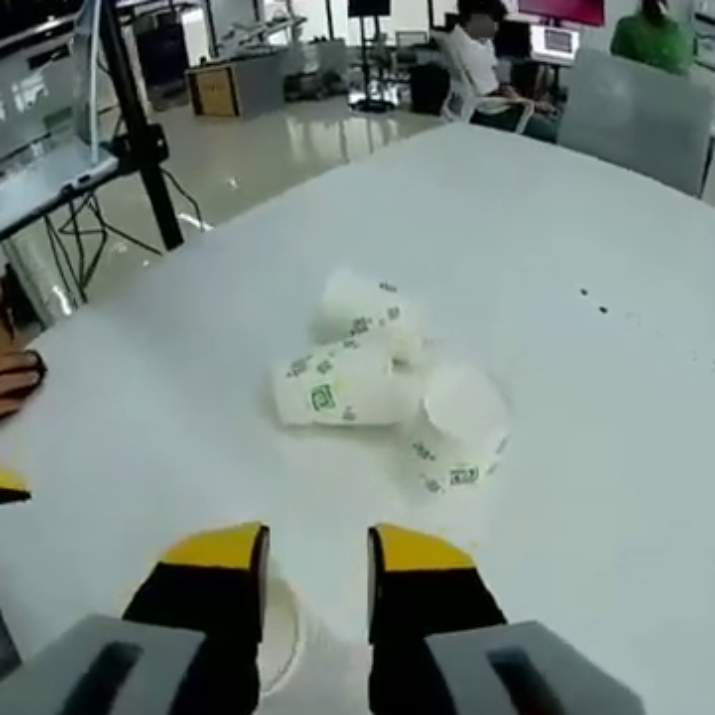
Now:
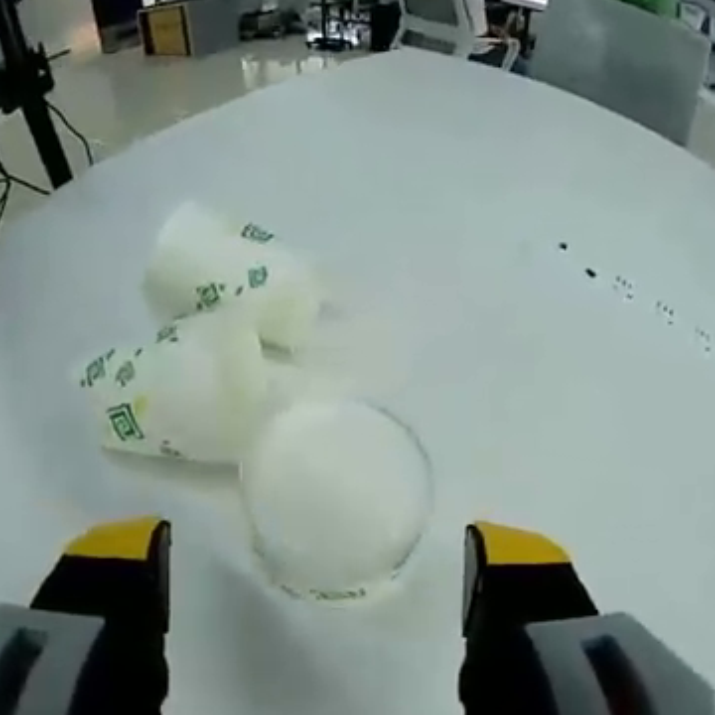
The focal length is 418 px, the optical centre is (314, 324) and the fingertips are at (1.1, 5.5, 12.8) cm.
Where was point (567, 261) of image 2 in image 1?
[594, 304]
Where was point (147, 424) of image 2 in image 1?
[340, 397]
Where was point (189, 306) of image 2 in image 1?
[346, 332]
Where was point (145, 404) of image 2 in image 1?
[342, 384]
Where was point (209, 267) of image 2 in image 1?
[360, 307]
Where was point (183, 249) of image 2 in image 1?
[342, 295]
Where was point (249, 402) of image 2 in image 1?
[400, 394]
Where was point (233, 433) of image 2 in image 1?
[392, 406]
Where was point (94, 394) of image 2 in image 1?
[299, 381]
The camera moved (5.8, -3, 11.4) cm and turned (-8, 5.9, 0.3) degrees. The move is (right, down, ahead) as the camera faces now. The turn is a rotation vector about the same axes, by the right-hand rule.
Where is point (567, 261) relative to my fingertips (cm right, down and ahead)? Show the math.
Same point in image 1: (594, 304)
Lens distortion: too large to triangulate
Depth by eye ≈ 28.5 cm
Right of the camera ≈ 20.0 cm
Down from the camera ≈ -5.1 cm
From the fingertips = (right, down, depth) - fingertips = (20.0, -5.1, 28.5) - (1.1, 5.5, 12.8) = (18.9, -10.6, 15.7) cm
Between the fingers? no
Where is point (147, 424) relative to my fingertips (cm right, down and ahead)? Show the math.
Same point in image 1: (340, 397)
Lens distortion: too large to triangulate
Depth by eye ≈ 15.9 cm
Right of the camera ≈ -6.9 cm
Down from the camera ≈ 4.1 cm
From the fingertips = (right, down, depth) - fingertips = (-6.9, 4.1, 15.9) - (1.1, 5.5, 12.8) = (-8.0, -1.4, 3.1) cm
Between the fingers? no
